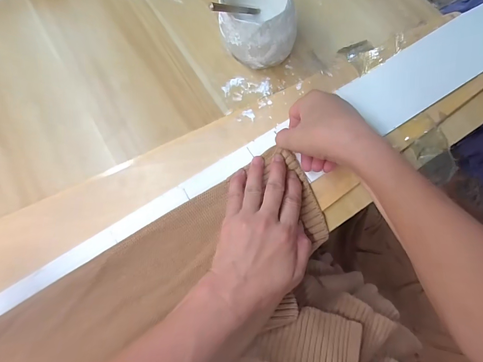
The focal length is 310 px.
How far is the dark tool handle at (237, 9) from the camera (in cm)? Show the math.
Edge pixels: (209, 6), (259, 13)
Actual size ≈ 5.3 cm
Apparent size = √((259 − 209)² + (13 − 6)²) = 50 px
Distance = focal length × actual size ÷ apparent size = 310 × 5.3 ÷ 50 = 32.9 cm
